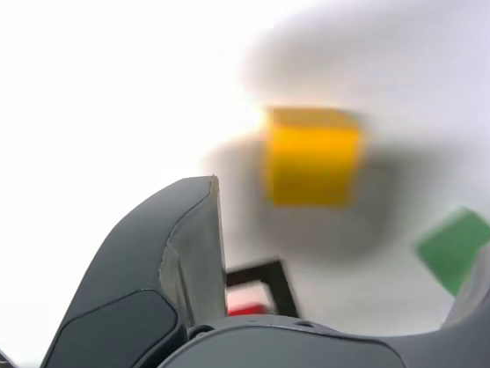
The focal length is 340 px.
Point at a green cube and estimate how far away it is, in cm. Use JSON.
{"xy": [455, 248], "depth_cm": 20.1}
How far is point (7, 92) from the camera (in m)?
0.19
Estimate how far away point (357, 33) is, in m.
0.17
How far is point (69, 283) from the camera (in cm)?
26.2
